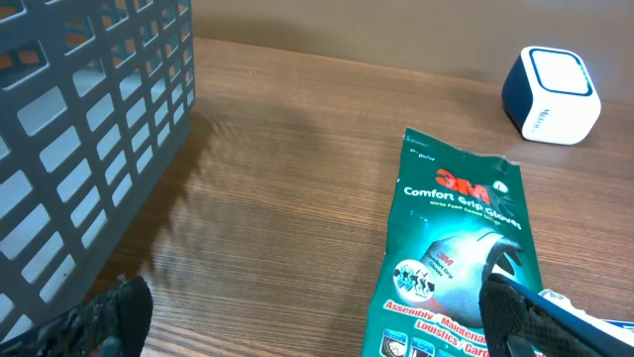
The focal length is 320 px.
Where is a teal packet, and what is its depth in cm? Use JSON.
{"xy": [459, 227], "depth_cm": 27.9}
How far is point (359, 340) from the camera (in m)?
0.227
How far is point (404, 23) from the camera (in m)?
0.530
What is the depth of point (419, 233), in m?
0.273
